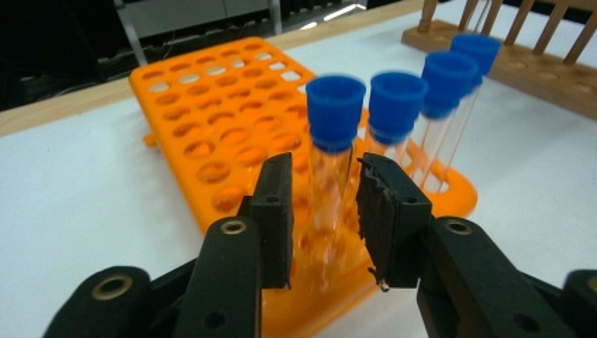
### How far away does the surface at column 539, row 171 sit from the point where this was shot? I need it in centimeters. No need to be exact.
22 cm or so.

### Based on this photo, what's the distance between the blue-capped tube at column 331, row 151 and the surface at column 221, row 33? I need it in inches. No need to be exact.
Estimated: 87 in.

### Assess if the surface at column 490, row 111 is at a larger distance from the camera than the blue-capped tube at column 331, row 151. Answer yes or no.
yes

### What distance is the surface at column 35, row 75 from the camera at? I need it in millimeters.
Around 1534 mm.

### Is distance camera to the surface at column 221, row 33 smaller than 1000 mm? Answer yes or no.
no

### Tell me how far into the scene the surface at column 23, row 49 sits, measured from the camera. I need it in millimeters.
1413 mm or so.

